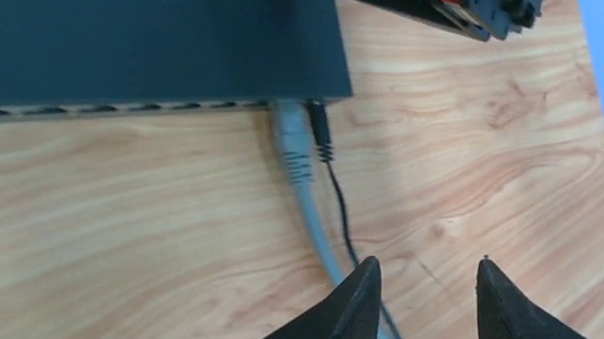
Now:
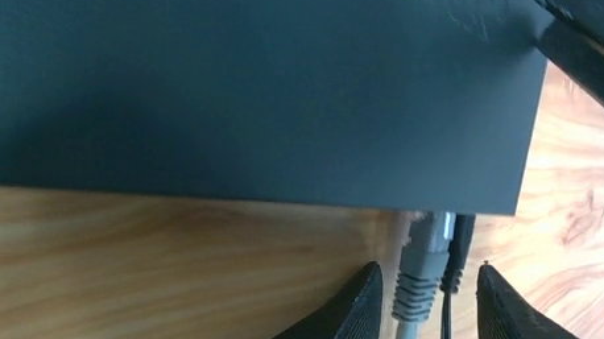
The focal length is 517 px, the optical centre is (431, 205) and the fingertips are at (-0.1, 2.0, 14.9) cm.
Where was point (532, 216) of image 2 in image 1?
[433, 110]
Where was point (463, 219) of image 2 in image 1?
[314, 109]
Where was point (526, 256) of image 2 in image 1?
[446, 142]
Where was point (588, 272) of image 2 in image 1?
[551, 150]
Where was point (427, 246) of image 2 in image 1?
[283, 129]
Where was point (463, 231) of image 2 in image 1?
[317, 117]
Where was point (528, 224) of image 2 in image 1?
[432, 117]
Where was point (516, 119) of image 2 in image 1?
[314, 32]
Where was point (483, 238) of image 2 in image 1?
[378, 132]
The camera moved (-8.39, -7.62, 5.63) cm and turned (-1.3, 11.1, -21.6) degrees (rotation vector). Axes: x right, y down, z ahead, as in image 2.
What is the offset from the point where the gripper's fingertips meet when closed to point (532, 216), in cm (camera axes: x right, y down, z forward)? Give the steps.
Match in image 1: (433, 110)
Lens distortion: small
With the camera's turn undone = (433, 110) rotated by (1.3, -11.1, 21.6) degrees = (372, 86)
Disparity in x = 372 - 532 = -160 px
Pixels from centre = 372 - 431 = -59 px
Depth = (focal length · move right - pixels from centre · move ahead) / disparity = (517 · (-8.39) - (-59) · 5.63) / (-160) = (-4337.63 - (-332.17)) / (-160) = -4005.46 / (-160) = 25.0 cm
Right of the camera = (x - centre x) · depth / focal length = (532 - 431) · 25.0 / 517 = 4.9 cm
Down from the camera = (y - centre y) · depth / focal length = (216 - 205) · 25.0 / 517 = 0.5 cm
From the fingertips = (right, down, depth) - fingertips = (4.9, 0.5, 25.0) - (-0.1, 2.0, 14.9) = (5.0, -1.5, 10.1) cm
Is that point where the fingertips would close? no
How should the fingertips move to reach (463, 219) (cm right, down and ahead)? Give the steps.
Match in image 1: (314, 109)
Lens distortion: small
With the camera's turn undone = (314, 109) rotated by (1.3, -11.1, 21.6) degrees = (254, 33)
Disparity in x = 254 - 463 = -209 px
Pixels from centre = 254 - 431 = -177 px
Depth = (focal length · move right - pixels from centre · move ahead) / disparity = (517 · (-8.39) - (-177) · 5.63) / (-209) = (-4337.63 - (-996.51)) / (-209) = -3341.12 / (-209) = 16.0 cm
Right of the camera = (x - centre x) · depth / focal length = (463 - 431) · 16.0 / 517 = 1.0 cm
Down from the camera = (y - centre y) · depth / focal length = (219 - 205) · 16.0 / 517 = 0.4 cm
From the fingertips = (right, down, depth) - fingertips = (1.0, 0.4, 16.0) - (-0.1, 2.0, 14.9) = (1.1, -1.6, 1.1) cm
Is that point where the fingertips would close? no
